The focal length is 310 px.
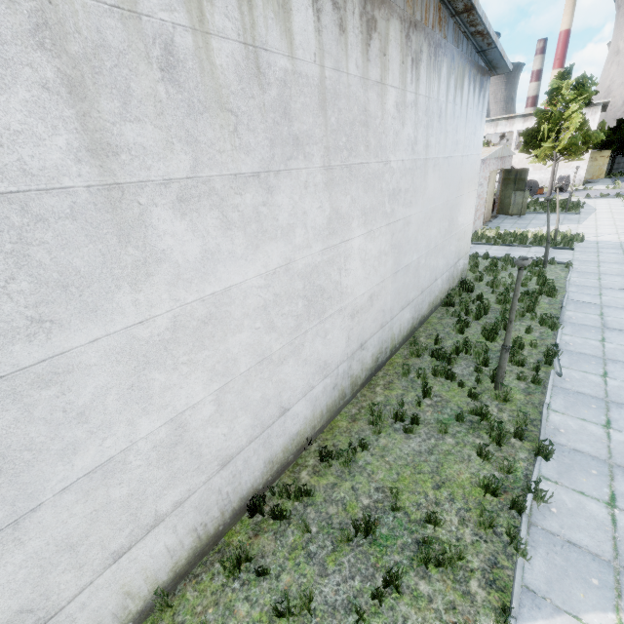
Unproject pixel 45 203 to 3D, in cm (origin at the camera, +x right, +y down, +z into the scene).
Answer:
(-220, -90, 258)

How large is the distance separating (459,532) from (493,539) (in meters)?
0.47

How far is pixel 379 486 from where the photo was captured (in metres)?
5.63

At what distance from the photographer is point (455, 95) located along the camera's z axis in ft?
30.3

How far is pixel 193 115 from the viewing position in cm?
338

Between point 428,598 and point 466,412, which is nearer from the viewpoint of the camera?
point 428,598

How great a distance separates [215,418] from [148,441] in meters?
0.94

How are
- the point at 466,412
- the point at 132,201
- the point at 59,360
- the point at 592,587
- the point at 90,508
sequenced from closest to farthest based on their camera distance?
the point at 59,360
the point at 132,201
the point at 90,508
the point at 592,587
the point at 466,412

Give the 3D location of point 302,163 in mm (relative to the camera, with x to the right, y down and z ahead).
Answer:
(-143, -2297, 4820)

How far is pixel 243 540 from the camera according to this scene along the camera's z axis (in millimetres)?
4984

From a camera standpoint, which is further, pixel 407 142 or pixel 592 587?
pixel 407 142

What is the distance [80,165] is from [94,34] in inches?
42.1

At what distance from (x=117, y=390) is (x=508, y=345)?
737cm

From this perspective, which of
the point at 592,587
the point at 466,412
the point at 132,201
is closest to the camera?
the point at 132,201

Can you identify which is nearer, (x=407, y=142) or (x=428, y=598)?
(x=428, y=598)

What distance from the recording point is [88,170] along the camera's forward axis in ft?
9.04

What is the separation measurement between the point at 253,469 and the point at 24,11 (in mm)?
5846

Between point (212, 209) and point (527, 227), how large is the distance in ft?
87.6

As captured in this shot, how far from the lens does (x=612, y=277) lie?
13.4 meters

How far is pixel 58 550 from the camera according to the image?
316 cm

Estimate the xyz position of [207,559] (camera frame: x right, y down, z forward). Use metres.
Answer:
(-1.61, 3.79, 4.79)

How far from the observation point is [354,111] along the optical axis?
18.3 ft

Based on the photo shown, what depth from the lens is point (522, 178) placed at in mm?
25859
